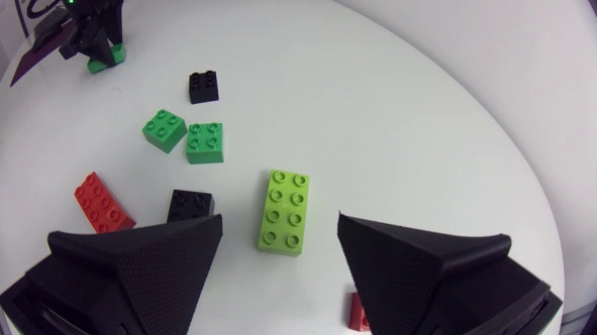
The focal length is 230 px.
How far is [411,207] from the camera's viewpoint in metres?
0.21

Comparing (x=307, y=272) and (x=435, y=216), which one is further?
(x=435, y=216)

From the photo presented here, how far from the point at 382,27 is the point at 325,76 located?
0.32m

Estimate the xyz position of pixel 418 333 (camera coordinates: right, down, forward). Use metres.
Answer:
(0.036, 0.049, 0.047)

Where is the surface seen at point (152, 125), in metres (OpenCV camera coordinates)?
(-0.136, -0.039, 0.181)

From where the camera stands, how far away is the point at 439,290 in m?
0.04

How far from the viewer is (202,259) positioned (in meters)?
0.09

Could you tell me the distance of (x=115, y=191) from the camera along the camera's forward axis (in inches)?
6.30

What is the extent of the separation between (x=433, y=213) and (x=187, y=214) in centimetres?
23.4

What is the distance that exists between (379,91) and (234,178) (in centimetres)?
23.1

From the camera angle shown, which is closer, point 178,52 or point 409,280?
point 409,280

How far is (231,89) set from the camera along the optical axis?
248 mm

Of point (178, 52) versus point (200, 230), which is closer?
point (200, 230)

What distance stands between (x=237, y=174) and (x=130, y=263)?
0.15 metres

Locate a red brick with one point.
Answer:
(359,313)

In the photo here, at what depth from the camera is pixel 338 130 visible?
0.24 metres

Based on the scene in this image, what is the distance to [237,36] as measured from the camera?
0.31 metres

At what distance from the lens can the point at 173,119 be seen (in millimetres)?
188
